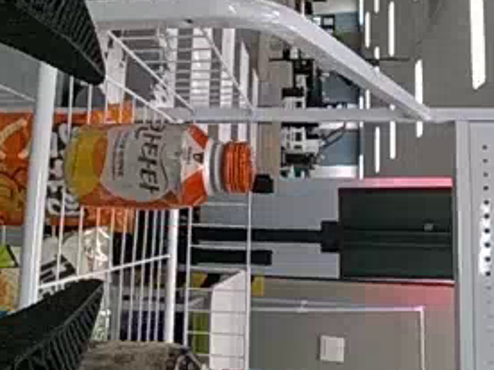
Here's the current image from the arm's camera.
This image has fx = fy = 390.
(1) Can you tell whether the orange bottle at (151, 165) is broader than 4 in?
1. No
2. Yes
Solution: 1
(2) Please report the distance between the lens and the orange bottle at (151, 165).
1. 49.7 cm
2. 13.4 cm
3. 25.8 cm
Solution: 3
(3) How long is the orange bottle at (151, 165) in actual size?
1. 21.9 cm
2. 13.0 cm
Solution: 2
